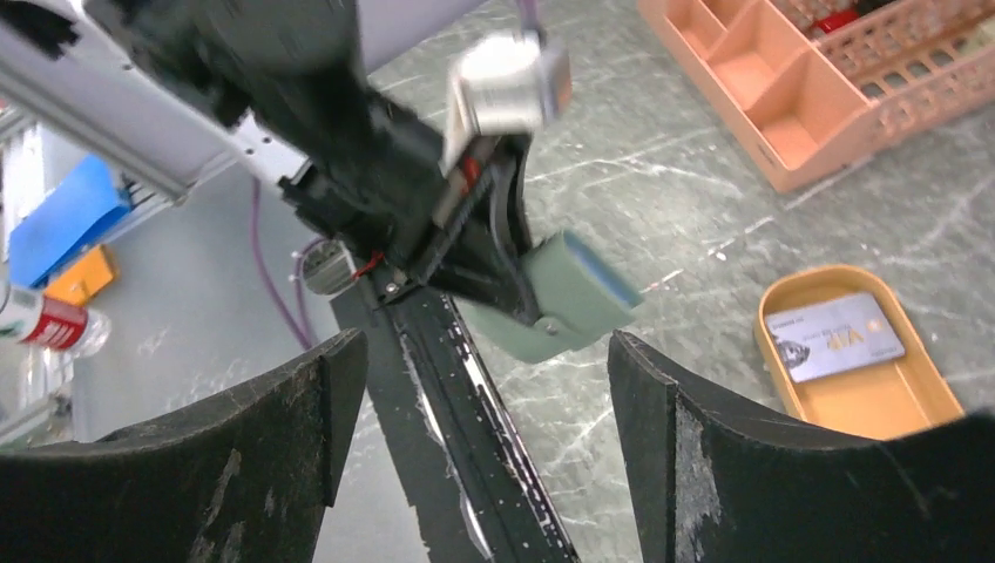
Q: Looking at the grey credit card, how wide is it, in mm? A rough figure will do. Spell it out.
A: Fifty-eight millimetres.
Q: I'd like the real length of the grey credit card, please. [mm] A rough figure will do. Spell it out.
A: Eighty-six millimetres.
